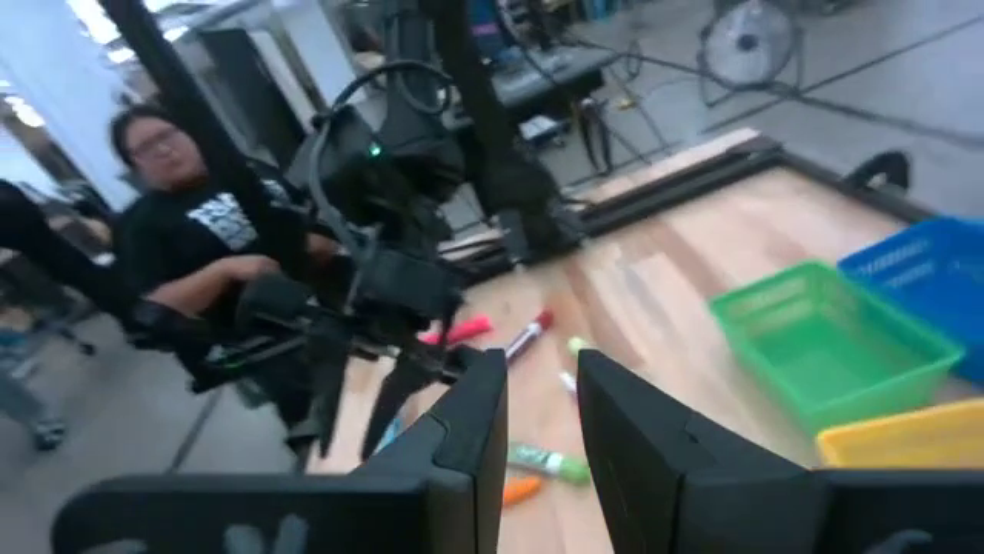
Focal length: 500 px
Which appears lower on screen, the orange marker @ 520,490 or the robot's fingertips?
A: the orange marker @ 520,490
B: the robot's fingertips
A
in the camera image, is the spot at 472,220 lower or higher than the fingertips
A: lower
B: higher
B
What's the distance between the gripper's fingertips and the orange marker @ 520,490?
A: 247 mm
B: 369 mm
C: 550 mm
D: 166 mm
B
